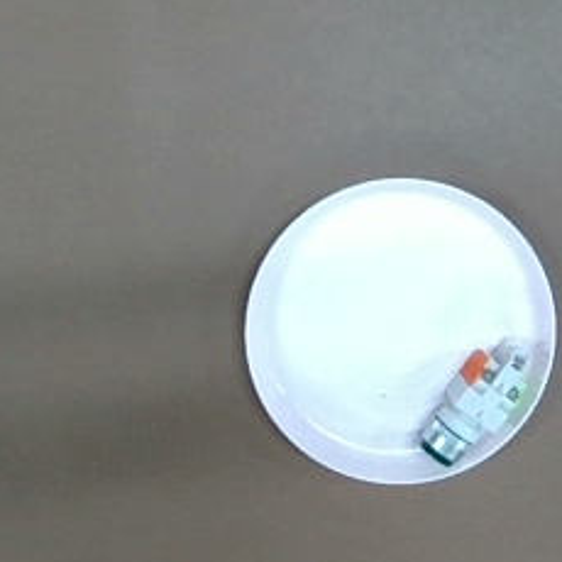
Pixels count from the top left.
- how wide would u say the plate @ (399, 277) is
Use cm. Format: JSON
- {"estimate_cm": 18.6}
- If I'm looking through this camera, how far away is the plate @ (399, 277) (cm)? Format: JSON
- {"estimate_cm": 57.3}
